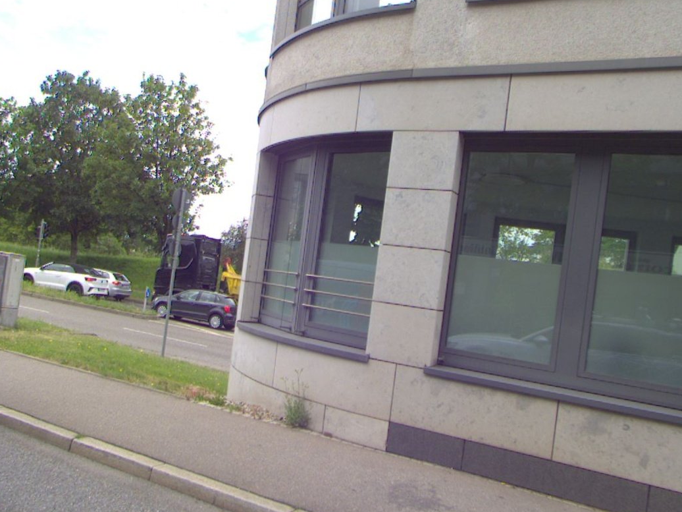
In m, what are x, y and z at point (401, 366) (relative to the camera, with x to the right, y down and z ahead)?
(0.53, 0.94, 5.77)

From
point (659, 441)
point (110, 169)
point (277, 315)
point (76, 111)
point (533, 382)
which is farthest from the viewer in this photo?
point (76, 111)

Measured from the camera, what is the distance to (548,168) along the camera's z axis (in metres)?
7.66

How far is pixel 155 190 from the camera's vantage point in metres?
31.7

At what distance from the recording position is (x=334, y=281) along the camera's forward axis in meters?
6.52

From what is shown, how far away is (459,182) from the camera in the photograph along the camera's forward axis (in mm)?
5832

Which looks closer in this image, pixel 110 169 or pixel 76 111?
pixel 110 169

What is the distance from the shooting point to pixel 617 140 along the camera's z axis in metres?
5.32

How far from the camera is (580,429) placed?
5129 mm

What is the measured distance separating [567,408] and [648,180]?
3596mm

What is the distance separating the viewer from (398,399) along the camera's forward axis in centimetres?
576

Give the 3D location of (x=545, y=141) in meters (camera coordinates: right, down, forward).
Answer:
(1.69, -0.91, 5.63)

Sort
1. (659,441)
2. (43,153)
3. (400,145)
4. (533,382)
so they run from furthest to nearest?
(43,153) > (400,145) > (533,382) > (659,441)

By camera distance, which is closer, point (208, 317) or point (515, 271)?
point (515, 271)

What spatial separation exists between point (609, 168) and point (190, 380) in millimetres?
6941

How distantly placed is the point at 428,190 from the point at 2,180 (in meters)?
37.3

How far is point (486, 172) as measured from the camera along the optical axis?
8288mm

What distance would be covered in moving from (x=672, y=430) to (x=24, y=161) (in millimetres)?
42863

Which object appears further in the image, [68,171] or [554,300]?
[68,171]

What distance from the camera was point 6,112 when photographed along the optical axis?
1457 inches

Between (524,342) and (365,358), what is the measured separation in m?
1.36

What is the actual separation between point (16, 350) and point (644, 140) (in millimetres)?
7486

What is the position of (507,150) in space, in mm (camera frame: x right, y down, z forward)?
(1410, -860, 5743)
